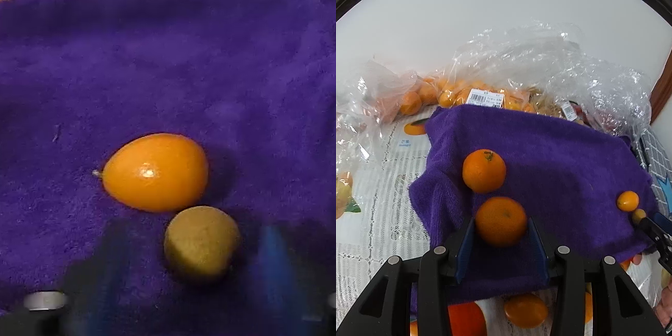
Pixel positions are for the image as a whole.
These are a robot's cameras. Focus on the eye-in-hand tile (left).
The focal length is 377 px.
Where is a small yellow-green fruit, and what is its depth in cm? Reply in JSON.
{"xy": [202, 242], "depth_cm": 12.3}
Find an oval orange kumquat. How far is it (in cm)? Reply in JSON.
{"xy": [156, 172], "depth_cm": 13.8}
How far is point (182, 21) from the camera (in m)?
0.231
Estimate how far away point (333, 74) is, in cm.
15.2
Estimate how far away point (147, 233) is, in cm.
14.8
